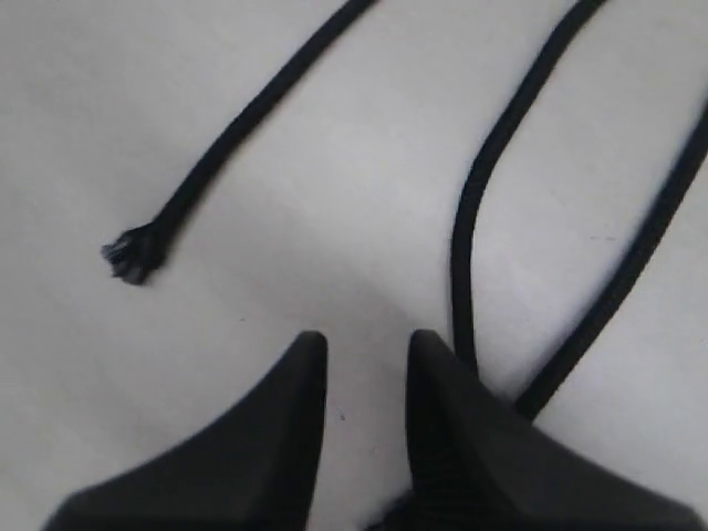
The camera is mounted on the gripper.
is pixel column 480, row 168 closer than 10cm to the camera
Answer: Nope.
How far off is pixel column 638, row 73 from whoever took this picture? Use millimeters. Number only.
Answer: 188
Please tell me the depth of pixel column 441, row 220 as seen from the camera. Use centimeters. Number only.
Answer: 19
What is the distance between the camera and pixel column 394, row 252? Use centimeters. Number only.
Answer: 19
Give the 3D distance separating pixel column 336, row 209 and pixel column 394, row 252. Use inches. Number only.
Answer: 1
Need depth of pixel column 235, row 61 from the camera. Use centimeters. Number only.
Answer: 20
